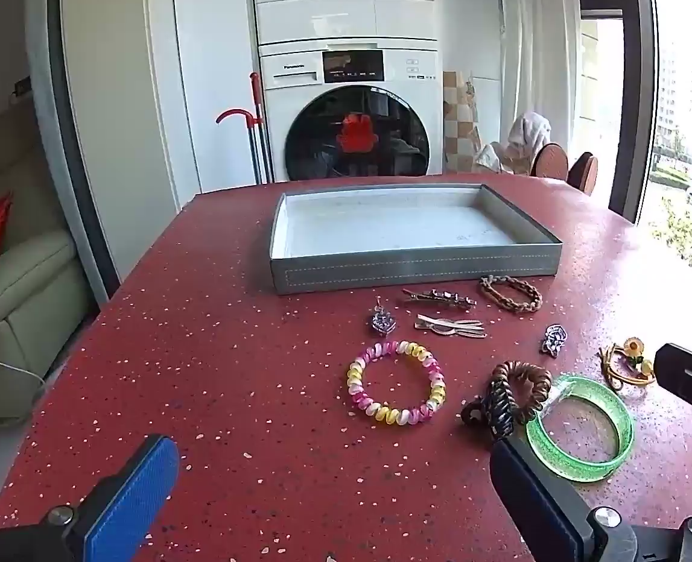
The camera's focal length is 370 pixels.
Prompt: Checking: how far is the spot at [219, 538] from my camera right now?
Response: 0.143 m

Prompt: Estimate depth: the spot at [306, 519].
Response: 0.154 m

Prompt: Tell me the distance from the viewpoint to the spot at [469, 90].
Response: 1.219 m

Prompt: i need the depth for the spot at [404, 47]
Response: 1.056 m

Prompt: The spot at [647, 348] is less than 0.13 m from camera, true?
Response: Nope

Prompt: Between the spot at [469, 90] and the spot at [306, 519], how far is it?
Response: 1.443 m

